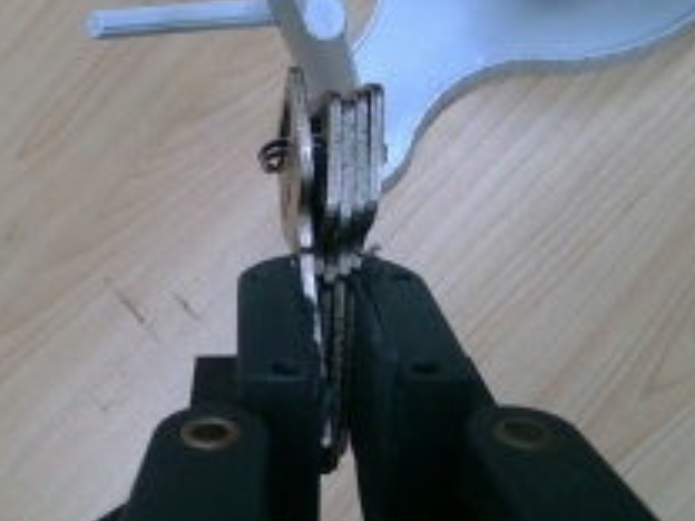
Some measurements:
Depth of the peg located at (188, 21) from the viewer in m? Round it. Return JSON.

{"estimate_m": 0.19}

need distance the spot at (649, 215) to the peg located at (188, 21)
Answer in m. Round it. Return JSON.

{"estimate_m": 0.22}

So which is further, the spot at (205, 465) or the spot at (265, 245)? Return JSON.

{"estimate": "spot at (265, 245)"}

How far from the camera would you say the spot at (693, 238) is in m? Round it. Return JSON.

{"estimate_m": 0.32}

